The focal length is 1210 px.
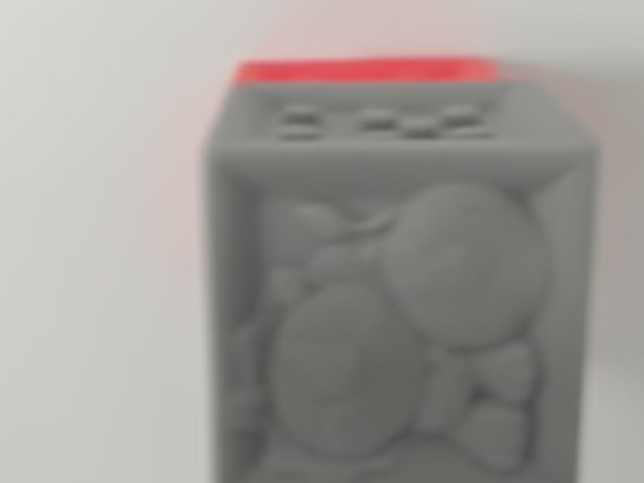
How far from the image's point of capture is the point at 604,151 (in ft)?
0.883

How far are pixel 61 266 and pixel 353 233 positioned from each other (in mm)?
126

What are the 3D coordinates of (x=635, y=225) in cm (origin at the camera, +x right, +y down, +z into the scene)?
(7.1, -0.3, 27.3)

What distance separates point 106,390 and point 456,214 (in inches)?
5.61

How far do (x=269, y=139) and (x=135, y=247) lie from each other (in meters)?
0.111

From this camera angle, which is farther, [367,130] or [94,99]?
[94,99]

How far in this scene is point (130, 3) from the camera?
262 millimetres

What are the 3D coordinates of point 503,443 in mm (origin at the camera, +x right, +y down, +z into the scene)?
(27, 30, 177)

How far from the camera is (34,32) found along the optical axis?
0.264 metres

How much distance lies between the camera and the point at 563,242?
6.64 inches

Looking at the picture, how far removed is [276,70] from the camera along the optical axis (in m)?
0.258

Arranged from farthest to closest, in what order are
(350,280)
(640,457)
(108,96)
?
(640,457), (108,96), (350,280)

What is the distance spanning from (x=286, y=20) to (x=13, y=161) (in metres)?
0.069

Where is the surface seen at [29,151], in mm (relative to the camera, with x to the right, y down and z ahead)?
(-65, -20, 271)

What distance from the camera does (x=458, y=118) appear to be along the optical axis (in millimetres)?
195

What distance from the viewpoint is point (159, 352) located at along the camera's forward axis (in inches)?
11.15

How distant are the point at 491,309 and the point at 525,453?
0.075ft

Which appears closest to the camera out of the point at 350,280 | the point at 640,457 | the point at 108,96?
the point at 350,280

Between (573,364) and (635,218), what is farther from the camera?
(635,218)

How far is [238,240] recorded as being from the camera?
16.8 cm

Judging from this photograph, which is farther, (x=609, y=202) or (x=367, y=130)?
(x=609, y=202)

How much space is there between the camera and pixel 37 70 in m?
0.266

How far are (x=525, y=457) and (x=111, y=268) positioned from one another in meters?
0.130
